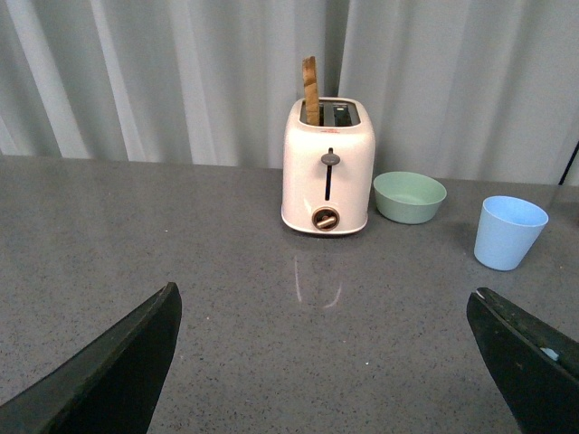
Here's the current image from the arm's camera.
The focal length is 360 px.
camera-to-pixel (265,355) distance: 373 mm
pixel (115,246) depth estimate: 534 mm
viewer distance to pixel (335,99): 642 mm
